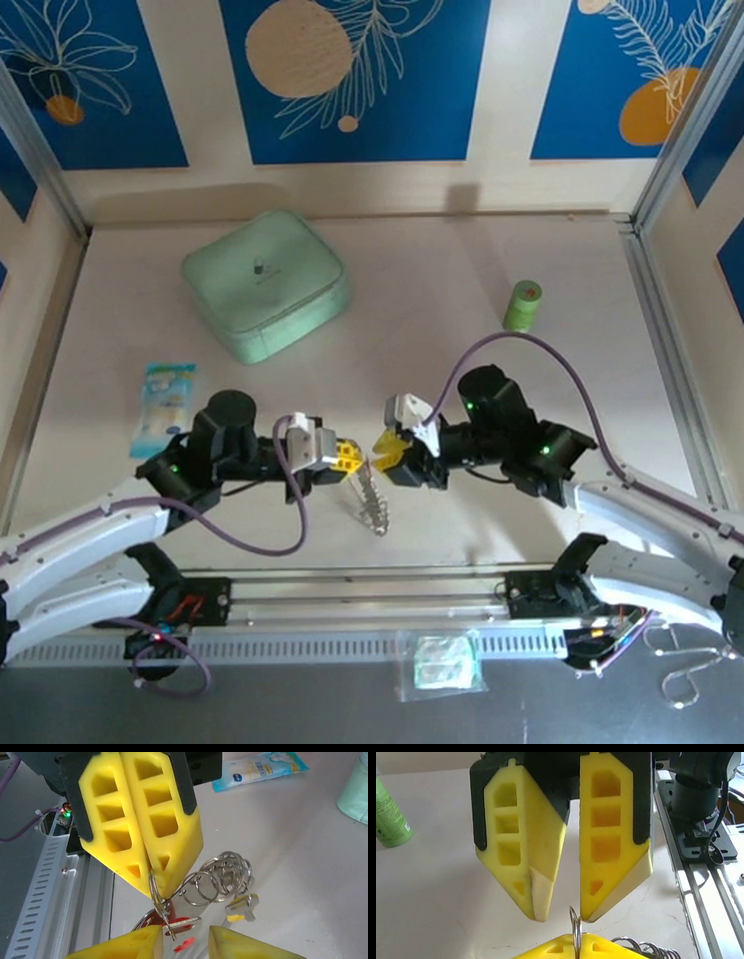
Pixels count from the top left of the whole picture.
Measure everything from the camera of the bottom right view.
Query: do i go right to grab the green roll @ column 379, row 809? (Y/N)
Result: N
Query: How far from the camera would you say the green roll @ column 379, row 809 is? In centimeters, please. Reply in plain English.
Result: 40.2 cm.
